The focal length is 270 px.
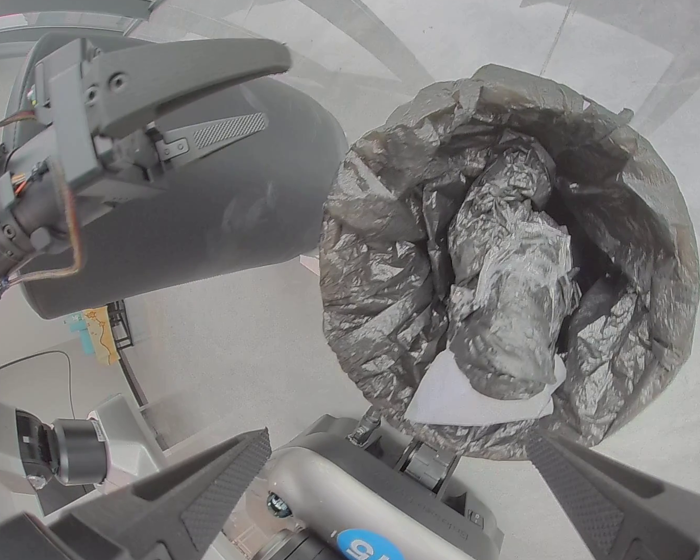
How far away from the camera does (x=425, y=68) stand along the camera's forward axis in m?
0.34

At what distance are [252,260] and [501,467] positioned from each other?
0.54 metres

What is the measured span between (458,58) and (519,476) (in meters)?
0.69

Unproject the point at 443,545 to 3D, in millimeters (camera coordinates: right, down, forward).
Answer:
(96, 306, 213)

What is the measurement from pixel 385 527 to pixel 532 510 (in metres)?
0.34

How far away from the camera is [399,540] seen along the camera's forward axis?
0.748 ft

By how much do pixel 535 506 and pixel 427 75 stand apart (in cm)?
76.9

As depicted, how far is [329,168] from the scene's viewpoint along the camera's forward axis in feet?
1.32

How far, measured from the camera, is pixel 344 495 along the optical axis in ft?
0.90

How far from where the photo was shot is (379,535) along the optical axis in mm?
238

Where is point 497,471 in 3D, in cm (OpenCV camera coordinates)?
(25.5, 34.3, 36.7)

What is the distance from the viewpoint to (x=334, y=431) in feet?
1.49

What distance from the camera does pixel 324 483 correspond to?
28.8 cm

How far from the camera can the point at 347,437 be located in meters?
0.39

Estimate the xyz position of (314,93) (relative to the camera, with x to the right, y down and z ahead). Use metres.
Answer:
(-0.078, -0.365, 0.480)

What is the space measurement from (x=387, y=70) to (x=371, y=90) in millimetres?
43

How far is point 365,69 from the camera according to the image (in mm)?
406
